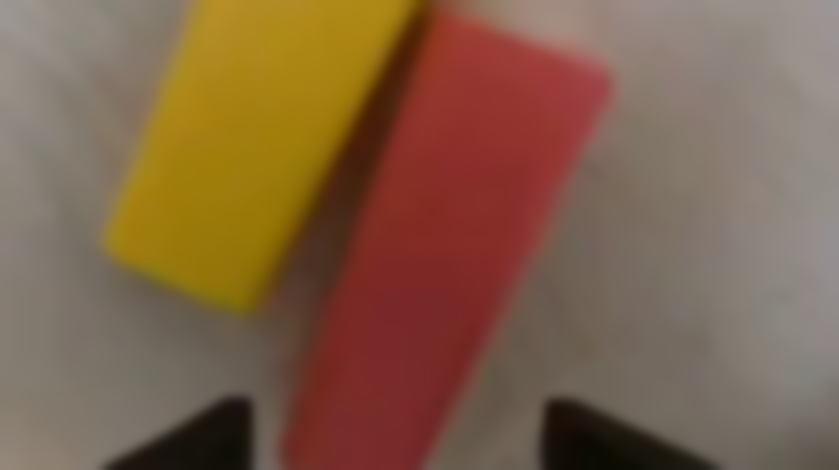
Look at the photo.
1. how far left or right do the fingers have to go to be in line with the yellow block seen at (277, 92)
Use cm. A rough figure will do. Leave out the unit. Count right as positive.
-2
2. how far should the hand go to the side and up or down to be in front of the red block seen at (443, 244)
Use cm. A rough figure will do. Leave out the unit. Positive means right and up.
(0, 3)
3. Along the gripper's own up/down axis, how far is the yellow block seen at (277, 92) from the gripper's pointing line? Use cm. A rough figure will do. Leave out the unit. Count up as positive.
5
